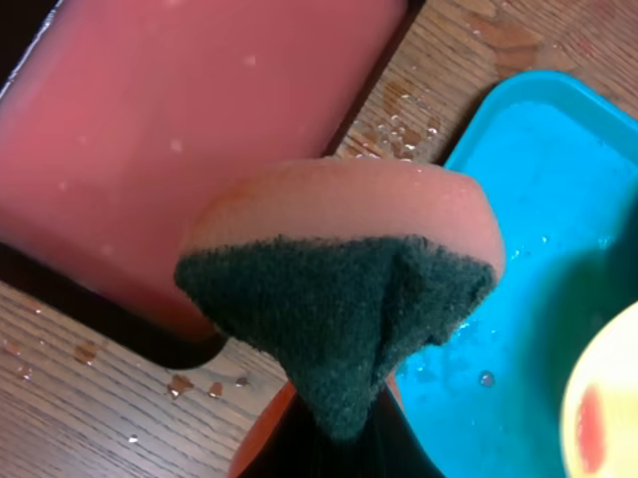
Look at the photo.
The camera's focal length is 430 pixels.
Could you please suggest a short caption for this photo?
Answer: Gripper holding a sponge above wet trays
What's the length of the vector from the point at <141, 67> to the orange sponge @ <340, 266> (mm)?
Answer: Around 245 mm, point to point.
Which would the camera see as farther away: the dark-rimmed tray @ <181, 120> or the orange sponge @ <340, 266>?
Answer: The dark-rimmed tray is farther.
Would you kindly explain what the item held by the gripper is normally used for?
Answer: It is a sponge with a scouring side, normally used for wiping and scrubbing things clean.
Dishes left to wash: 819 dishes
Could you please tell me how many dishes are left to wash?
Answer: 819 dishes
How far from the point at <96, 82> is the dark-rimmed tray @ <181, 120> (mm)?
Answer: About 52 mm.
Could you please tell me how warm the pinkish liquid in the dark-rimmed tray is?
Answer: I'm sorry, but the liquid's temperature can't be told from a photo.
